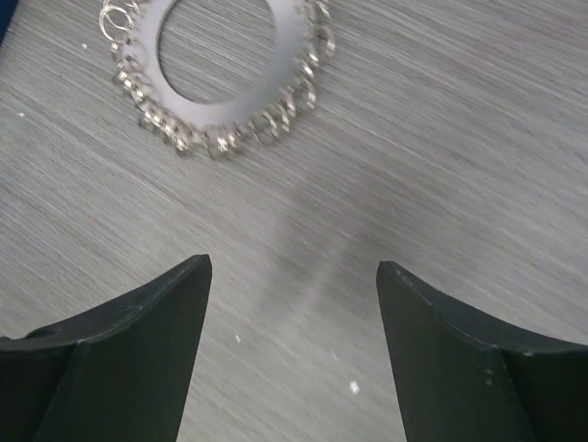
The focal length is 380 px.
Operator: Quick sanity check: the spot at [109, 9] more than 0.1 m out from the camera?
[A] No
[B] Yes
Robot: B
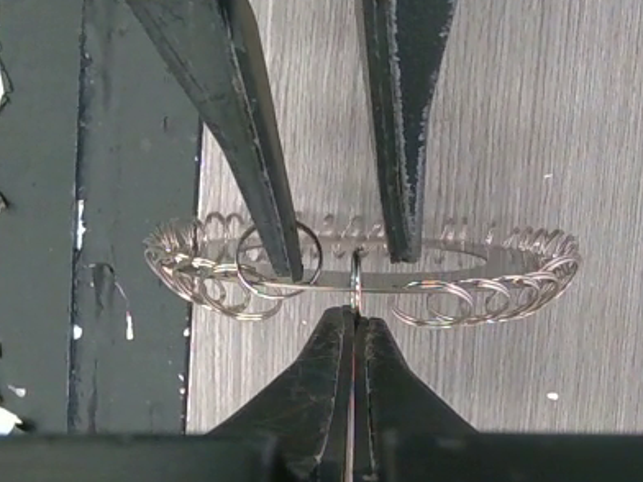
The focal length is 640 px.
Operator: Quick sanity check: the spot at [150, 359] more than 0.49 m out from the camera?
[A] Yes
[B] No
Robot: B
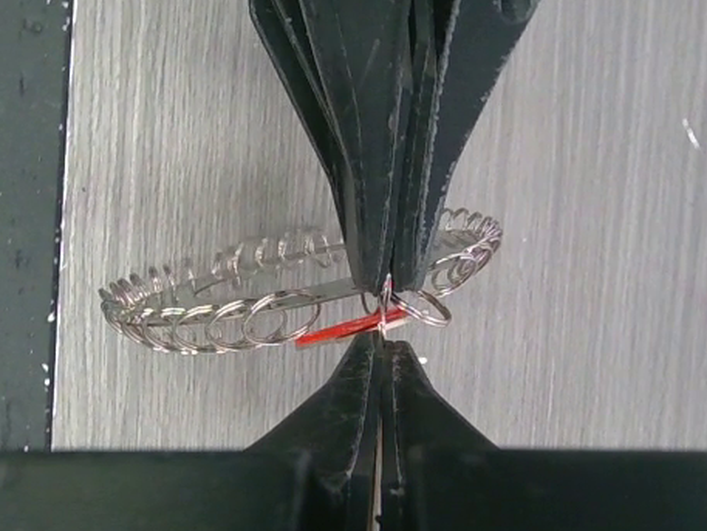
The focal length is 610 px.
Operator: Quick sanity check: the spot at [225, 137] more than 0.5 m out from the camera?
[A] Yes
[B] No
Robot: B
